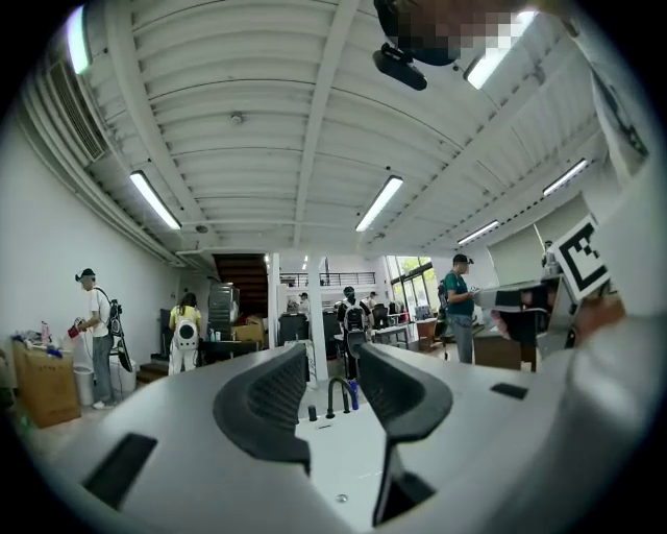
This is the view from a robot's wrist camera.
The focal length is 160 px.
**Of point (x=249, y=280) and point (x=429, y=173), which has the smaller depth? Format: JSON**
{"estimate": "point (x=429, y=173)"}

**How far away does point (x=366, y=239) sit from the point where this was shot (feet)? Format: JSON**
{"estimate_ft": 12.6}

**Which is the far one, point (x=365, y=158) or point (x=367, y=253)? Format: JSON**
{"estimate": "point (x=367, y=253)"}

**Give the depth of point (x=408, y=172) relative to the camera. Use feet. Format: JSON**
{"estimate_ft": 6.4}

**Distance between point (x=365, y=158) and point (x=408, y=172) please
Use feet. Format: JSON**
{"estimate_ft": 2.3}

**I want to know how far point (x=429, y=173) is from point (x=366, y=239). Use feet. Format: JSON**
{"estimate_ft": 7.0}

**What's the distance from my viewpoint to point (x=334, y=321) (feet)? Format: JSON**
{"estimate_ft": 11.4}

